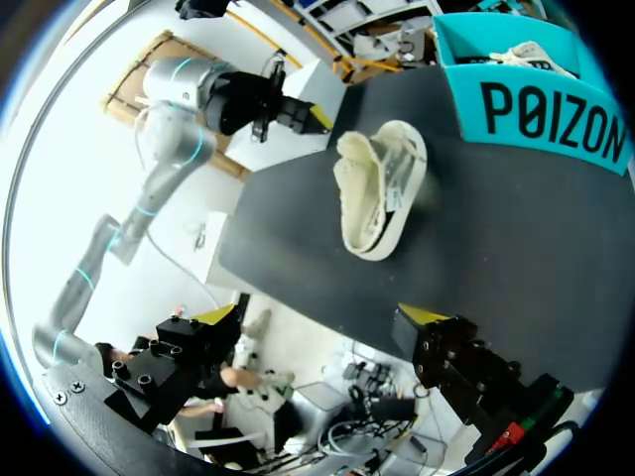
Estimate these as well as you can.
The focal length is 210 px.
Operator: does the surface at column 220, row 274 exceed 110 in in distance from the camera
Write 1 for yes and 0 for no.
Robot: 0
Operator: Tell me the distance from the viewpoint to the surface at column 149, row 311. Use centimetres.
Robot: 112.4 cm.
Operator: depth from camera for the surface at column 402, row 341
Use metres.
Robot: 0.092 m.
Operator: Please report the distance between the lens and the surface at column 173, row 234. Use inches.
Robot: 48.7 in.
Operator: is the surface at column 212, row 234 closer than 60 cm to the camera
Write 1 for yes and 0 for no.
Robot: 0
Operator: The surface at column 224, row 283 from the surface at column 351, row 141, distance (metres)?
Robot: 1.224 m.
